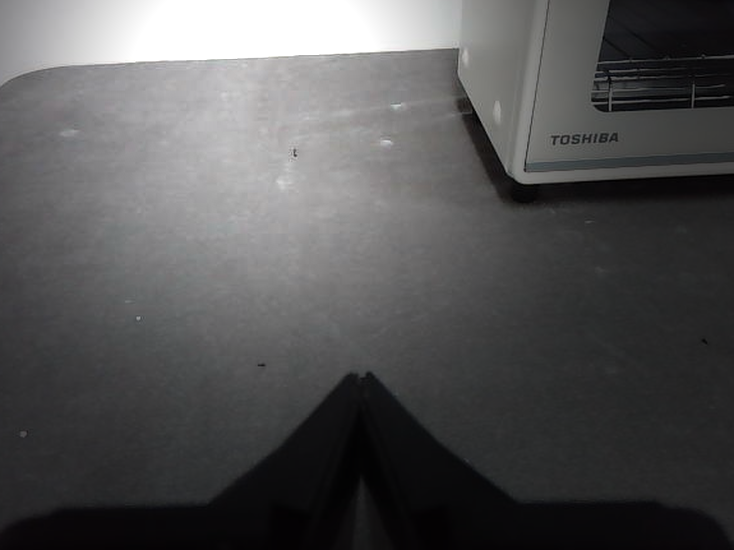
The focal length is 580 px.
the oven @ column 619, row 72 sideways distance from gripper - Right by 5.8 inches.
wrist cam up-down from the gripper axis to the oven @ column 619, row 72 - Up by 2.5 inches.
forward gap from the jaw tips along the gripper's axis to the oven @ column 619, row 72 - 9.6 inches.
